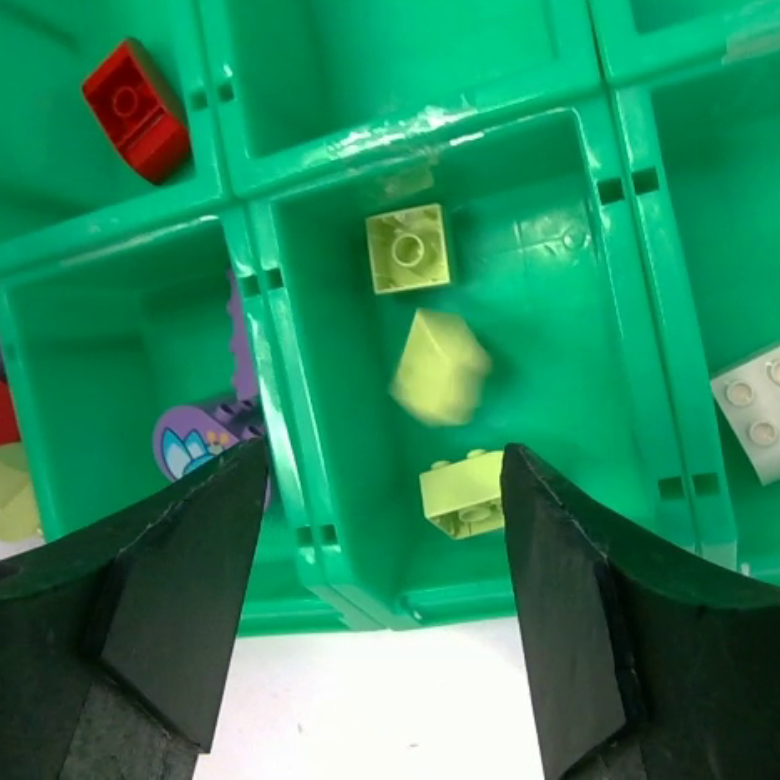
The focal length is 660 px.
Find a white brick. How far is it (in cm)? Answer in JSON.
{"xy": [772, 410], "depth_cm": 23.2}
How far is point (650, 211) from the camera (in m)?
0.19
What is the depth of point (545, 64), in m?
0.19
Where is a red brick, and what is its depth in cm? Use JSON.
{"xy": [136, 107], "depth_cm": 29.0}
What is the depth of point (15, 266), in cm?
24.8
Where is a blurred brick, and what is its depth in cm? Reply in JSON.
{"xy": [441, 366], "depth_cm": 24.8}
